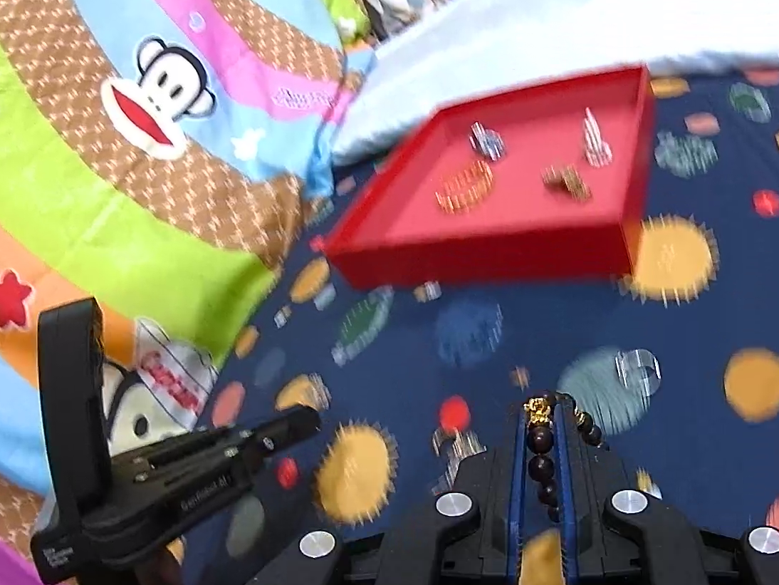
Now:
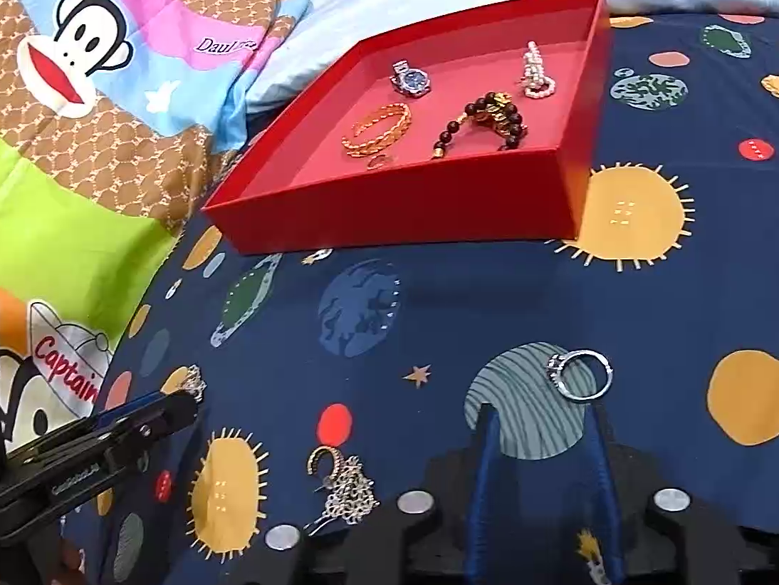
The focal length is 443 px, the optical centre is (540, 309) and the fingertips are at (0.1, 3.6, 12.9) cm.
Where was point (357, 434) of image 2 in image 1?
[473, 418]
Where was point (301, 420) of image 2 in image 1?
[424, 410]
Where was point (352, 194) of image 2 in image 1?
[463, 246]
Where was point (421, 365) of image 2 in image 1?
[520, 367]
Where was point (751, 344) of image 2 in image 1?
[755, 343]
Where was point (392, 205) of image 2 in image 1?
[495, 255]
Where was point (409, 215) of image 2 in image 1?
[507, 262]
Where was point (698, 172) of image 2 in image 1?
[721, 219]
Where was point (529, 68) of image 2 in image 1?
[590, 140]
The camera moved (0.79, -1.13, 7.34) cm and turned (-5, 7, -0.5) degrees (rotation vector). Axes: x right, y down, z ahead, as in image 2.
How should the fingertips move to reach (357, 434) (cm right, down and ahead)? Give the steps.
Same point in image 1: (473, 418)
Lens distortion: too large to triangulate
Depth by eye ≈ 16.6 cm
Right of the camera ≈ -7.5 cm
Down from the camera ≈ 5.1 cm
From the fingertips = (right, down, depth) − fingertips = (-7.5, 5.1, 16.6) − (0.1, 3.6, 12.9) = (-7.6, 1.5, 3.7) cm
Between the fingers? no
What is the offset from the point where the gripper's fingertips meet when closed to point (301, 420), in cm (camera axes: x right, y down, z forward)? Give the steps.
Same point in image 1: (424, 410)
Lens distortion: too large to triangulate
Depth by eye ≈ 17.5 cm
Right of the camera ≈ -10.8 cm
Down from the camera ≈ 5.0 cm
From the fingertips = (right, down, depth) − fingertips = (-10.8, 5.0, 17.5) − (0.1, 3.6, 12.9) = (-10.9, 1.4, 4.6) cm
Between the fingers? no
